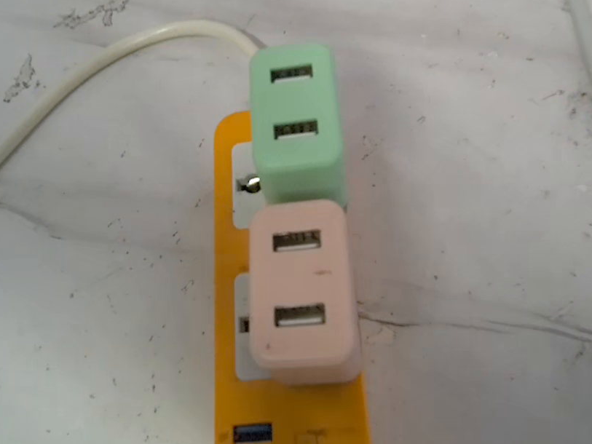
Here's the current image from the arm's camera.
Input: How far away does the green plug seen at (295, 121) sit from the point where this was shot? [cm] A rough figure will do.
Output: 14 cm
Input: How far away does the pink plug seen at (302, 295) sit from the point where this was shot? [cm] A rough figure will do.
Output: 12 cm
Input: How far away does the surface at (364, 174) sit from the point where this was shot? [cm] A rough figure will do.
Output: 21 cm
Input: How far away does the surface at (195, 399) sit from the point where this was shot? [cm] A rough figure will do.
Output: 19 cm
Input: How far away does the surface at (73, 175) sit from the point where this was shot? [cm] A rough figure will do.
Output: 24 cm
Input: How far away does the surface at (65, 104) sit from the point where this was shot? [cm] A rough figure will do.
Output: 25 cm
